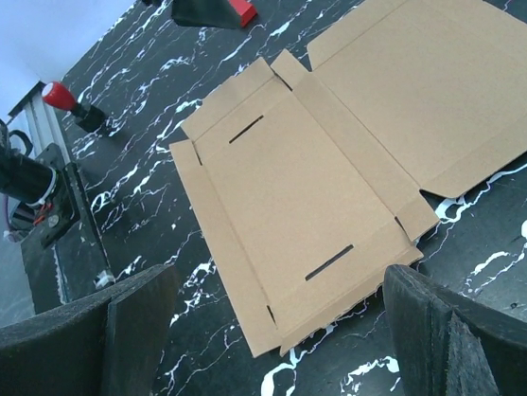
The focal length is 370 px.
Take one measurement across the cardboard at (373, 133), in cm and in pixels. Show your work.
True size ≈ 34.3 cm
Endpoints: (211, 250), (525, 25)
Size in the image = √((525 − 211)² + (250 − 25)²) = 386 px
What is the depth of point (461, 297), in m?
0.106
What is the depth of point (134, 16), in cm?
66.2
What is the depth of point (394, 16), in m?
0.387
